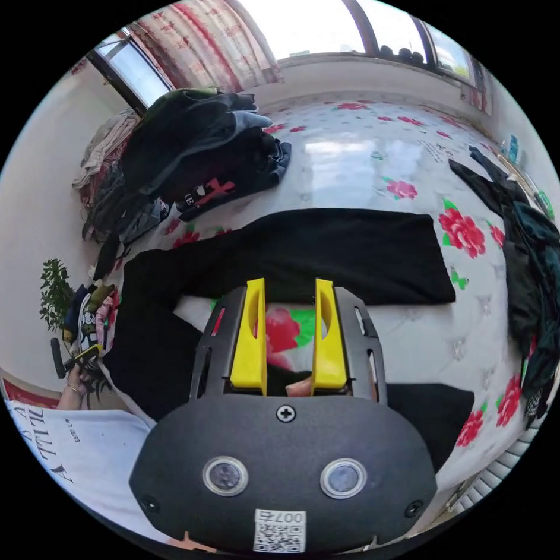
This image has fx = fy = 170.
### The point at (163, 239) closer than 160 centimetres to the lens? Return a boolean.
True

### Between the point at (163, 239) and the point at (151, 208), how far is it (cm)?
20.5 centimetres.

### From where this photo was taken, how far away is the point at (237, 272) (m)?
0.398 metres.

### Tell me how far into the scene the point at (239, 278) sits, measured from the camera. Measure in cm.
38.9 centimetres.

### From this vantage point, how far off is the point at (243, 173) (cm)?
45.8 centimetres.

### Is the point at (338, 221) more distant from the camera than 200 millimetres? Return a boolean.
True

